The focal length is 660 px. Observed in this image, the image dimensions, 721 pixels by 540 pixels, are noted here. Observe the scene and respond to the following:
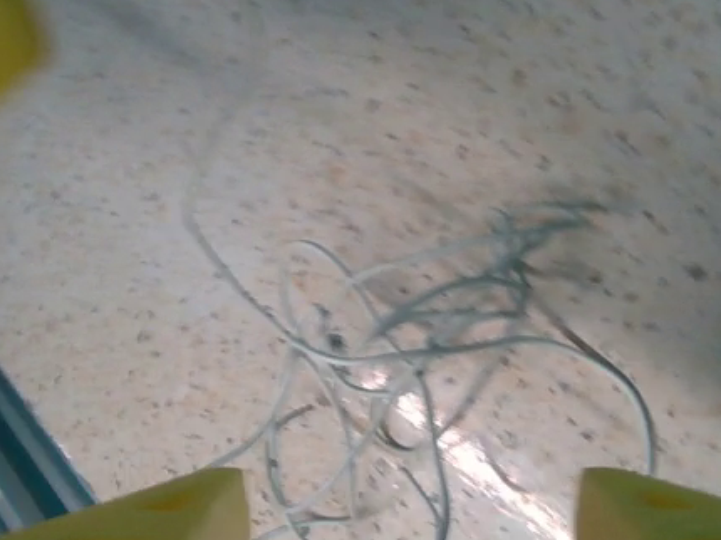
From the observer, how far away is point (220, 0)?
241 millimetres

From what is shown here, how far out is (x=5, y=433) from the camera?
0.317m

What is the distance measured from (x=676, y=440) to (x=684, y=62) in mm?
87

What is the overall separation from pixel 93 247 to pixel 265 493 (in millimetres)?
130

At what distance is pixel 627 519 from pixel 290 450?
150 mm

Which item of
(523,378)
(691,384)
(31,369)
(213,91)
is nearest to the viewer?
(691,384)

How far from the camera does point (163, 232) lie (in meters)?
0.252

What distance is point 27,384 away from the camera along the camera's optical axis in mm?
300

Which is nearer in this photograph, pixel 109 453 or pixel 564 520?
pixel 564 520

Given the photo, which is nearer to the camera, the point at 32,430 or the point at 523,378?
the point at 523,378

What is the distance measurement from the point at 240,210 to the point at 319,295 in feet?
0.150

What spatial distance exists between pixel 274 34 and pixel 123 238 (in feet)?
0.338

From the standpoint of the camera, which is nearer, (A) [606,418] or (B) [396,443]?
(A) [606,418]

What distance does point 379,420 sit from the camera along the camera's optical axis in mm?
192

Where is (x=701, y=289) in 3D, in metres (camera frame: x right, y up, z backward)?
(0.077, -0.004, -0.143)

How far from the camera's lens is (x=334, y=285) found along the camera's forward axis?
0.204 metres

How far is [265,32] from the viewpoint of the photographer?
0.227 meters

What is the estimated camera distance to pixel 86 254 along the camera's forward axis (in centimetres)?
28.0

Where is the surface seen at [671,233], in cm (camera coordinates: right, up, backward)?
(7.2, 0.8, -14.7)

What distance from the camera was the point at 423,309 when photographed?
7.28 inches

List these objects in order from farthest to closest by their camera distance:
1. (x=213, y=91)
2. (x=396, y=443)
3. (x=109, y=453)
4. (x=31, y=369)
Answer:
1. (x=31, y=369)
2. (x=109, y=453)
3. (x=213, y=91)
4. (x=396, y=443)

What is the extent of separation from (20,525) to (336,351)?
19.8 cm

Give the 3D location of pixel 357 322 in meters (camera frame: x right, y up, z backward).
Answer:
(-0.001, -0.016, -0.198)
